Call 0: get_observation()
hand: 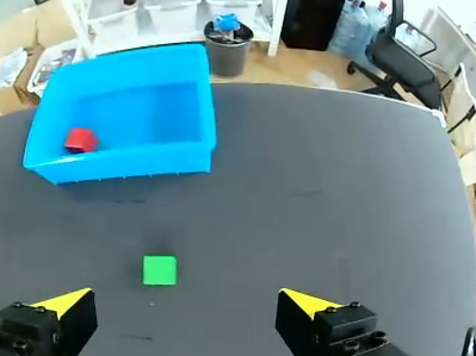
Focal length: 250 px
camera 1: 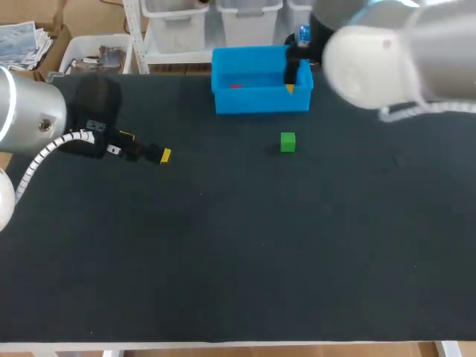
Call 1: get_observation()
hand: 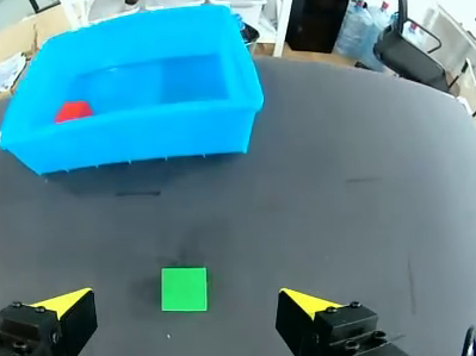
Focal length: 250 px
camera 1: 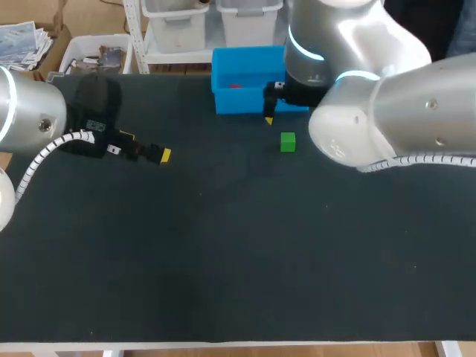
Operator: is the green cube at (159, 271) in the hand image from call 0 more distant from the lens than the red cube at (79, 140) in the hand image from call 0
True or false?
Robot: False.
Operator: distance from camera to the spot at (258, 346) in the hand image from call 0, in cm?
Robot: 23.1 cm.
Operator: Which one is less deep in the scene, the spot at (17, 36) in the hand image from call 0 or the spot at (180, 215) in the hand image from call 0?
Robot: The spot at (180, 215) in the hand image from call 0.
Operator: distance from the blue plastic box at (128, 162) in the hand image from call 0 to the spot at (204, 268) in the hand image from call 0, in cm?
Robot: 14.3 cm.
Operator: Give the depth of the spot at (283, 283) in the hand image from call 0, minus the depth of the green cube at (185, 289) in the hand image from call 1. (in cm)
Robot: 11.5 cm.
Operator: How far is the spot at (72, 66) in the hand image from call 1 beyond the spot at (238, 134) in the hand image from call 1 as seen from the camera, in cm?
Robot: 4.7 cm.
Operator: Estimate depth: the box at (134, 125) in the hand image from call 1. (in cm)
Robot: 17.0 cm.
